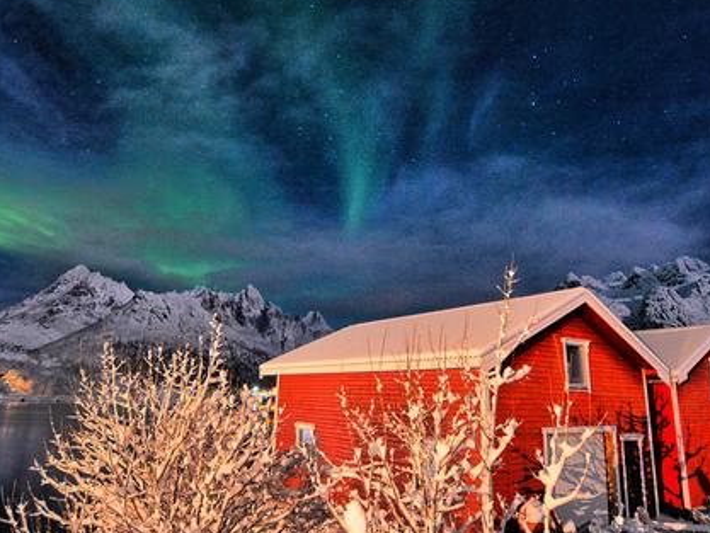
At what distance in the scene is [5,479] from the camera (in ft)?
146

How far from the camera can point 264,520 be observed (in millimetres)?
7496

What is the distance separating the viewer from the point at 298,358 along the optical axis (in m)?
21.0

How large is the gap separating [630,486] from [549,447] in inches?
179

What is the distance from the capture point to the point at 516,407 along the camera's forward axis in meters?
14.3

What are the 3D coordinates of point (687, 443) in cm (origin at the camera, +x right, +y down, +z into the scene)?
(1067, 573, 1821)

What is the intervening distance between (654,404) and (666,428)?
2.56 ft

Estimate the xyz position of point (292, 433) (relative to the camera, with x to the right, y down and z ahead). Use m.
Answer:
(-2.26, 6.08, 20.63)

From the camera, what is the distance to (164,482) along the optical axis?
19.7ft

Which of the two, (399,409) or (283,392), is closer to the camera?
(399,409)

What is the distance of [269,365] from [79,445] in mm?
15067

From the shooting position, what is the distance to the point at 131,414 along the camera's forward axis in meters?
6.66

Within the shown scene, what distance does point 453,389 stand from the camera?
45.1ft

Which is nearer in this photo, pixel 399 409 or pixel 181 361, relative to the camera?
pixel 181 361

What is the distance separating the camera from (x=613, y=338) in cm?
1727

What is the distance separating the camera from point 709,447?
18.9 metres

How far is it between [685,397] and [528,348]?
7.30 meters

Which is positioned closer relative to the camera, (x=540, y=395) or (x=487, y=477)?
(x=487, y=477)

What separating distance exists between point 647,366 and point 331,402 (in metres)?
10.2

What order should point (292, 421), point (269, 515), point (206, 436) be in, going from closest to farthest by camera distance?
point (206, 436), point (269, 515), point (292, 421)

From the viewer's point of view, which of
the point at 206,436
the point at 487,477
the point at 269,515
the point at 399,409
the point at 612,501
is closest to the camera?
the point at 487,477

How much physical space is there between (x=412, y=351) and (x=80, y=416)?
9.68 meters

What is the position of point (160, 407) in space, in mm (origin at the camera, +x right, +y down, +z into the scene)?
(-2351, 1733, 6947)
